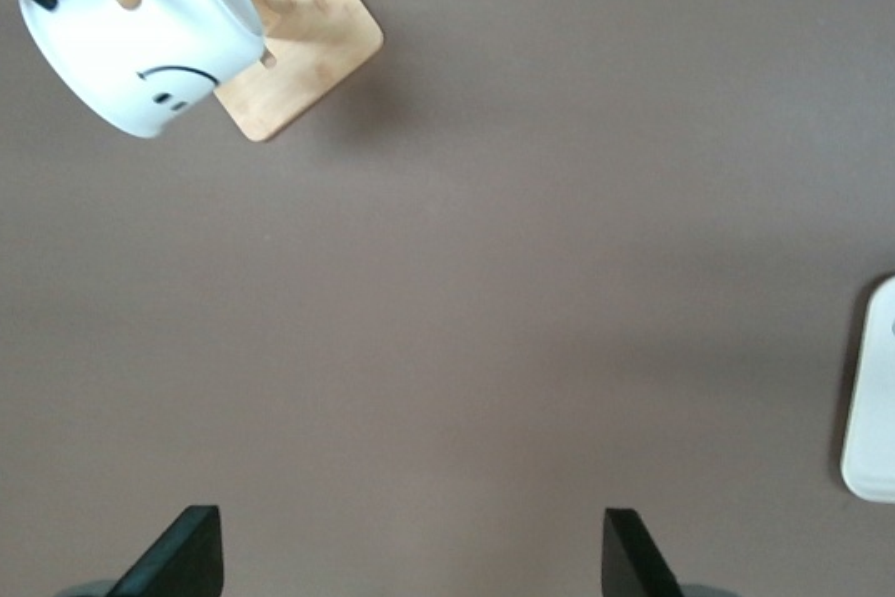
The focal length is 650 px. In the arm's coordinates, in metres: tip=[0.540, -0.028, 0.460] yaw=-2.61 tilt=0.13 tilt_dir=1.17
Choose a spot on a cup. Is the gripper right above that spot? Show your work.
Cup: pixel (130, 30)
Where the gripper would land: (494, 283)
Error right in the picture ≈ -0.155 m
Error up in the picture ≈ 0.164 m
Picture right, in the arm's axes = (cos(yaw), sin(yaw)) = (cos(-2.61), sin(-2.61)) = (-0.862, -0.507)
Picture up, in the arm's axes = (-sin(yaw), cos(yaw)) = (0.507, -0.862)
Move = error right × picture right + error up × picture up = -0.155 × (-0.862, -0.507) + 0.164 × (0.507, -0.862) = (0.217, -0.063) m
Goal = tip + move = (0.540, -0.028) + (0.217, -0.063) = (0.757, -0.091) m
Length of the move = √(0.217² + (-0.063)²) = 0.226 m
Lined up (within 0.02 m)? 0.226 ≥ 0.02, so no
